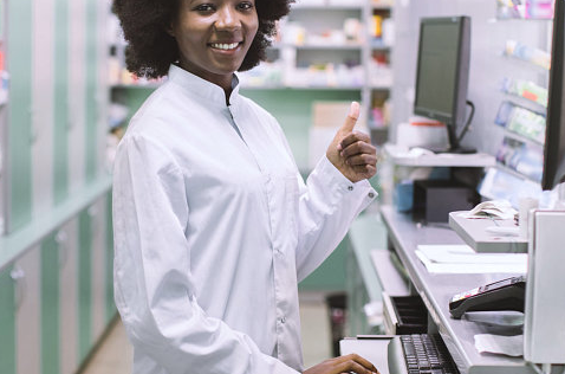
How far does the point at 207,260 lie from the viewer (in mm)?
1742

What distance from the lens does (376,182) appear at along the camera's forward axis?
6.75 m

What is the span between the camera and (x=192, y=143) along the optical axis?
5.78ft

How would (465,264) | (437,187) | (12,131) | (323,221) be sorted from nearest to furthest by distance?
(323,221) < (465,264) < (437,187) < (12,131)

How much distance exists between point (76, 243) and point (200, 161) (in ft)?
10.6

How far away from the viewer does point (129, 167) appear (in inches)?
66.9

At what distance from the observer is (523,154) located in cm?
336

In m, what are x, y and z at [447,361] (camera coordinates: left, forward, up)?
(-0.36, 2.13, -0.39)

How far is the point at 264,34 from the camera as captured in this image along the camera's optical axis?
225 cm

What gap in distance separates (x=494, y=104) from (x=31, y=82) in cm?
213

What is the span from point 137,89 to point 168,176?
18.4ft

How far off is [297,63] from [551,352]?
17.8 ft

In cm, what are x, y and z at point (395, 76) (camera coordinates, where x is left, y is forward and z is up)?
(-71, 607, 70)

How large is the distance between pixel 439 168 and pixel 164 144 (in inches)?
88.5

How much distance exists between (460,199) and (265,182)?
6.08 feet

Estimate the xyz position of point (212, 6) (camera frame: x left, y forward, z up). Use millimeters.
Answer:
(136, 1843, 350)

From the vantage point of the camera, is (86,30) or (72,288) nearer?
(72,288)

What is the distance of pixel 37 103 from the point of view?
15.0 feet

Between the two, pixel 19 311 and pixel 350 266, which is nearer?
pixel 19 311

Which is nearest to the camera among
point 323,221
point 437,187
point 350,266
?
point 323,221

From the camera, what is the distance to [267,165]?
73.6 inches

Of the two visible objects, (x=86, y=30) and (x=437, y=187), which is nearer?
(x=437, y=187)

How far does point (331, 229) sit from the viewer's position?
2027 mm
